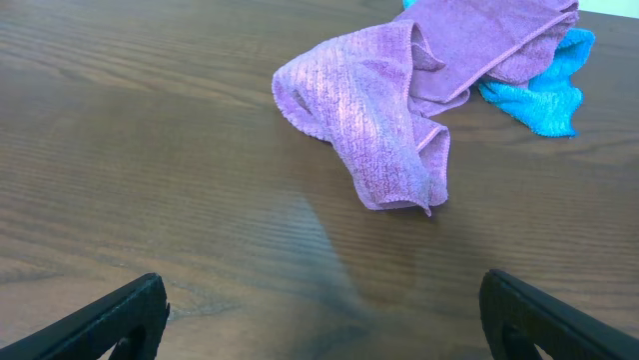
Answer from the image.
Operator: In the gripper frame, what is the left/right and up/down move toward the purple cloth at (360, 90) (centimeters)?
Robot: 3.3 centimetres right and 2.9 centimetres up
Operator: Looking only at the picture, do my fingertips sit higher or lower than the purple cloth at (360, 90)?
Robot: lower
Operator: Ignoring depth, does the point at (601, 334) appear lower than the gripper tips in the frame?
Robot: yes
